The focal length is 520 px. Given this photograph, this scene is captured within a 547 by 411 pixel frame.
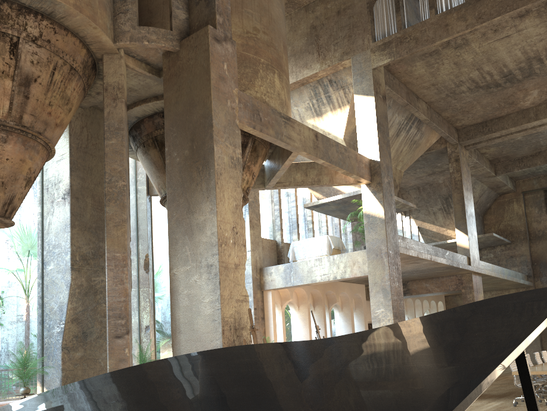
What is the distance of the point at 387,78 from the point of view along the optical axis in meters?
15.9

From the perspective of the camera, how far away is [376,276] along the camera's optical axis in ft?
44.1

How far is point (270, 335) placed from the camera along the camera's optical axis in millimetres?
15846

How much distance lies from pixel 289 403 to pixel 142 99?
34.3 ft

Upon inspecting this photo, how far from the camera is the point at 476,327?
2.97 ft

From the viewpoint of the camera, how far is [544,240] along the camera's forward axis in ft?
86.8

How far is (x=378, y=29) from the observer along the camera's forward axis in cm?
1525

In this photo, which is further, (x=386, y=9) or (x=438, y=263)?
(x=438, y=263)

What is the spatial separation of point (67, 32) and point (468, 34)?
10482mm

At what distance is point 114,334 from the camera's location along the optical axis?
25.1ft

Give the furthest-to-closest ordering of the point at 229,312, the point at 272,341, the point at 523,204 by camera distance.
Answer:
the point at 523,204
the point at 272,341
the point at 229,312

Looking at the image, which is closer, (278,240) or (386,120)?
(386,120)

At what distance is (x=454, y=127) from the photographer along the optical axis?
66.9 feet

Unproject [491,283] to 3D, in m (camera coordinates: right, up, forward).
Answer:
(9.89, -3.53, 23.48)

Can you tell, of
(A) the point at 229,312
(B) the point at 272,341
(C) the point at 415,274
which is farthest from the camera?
(C) the point at 415,274

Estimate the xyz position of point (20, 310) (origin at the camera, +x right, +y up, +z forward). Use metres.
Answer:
(-20.03, -8.26, 40.79)

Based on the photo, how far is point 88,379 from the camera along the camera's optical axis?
1.29 m

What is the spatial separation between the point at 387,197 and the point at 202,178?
722 centimetres

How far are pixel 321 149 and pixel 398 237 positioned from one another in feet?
13.3

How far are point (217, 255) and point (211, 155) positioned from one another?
1.51 m

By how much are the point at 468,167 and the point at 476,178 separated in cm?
432

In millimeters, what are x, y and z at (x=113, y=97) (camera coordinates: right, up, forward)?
(-2541, 1687, 8667)

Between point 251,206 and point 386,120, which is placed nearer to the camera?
point 386,120
